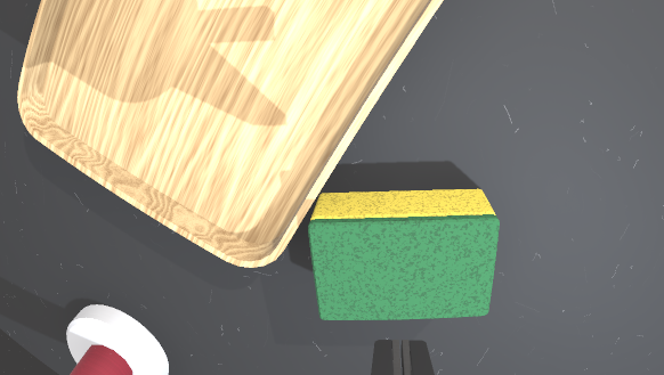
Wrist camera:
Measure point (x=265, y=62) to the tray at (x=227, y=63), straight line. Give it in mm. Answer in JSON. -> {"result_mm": 20}
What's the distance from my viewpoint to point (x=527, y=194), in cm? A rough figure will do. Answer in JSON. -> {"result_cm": 21}
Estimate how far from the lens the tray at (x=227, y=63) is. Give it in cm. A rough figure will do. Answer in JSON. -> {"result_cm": 20}
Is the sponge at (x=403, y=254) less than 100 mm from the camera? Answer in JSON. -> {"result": false}
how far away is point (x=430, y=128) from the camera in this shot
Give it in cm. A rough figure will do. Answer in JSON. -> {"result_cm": 20}
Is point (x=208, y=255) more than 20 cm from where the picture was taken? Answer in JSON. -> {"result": true}
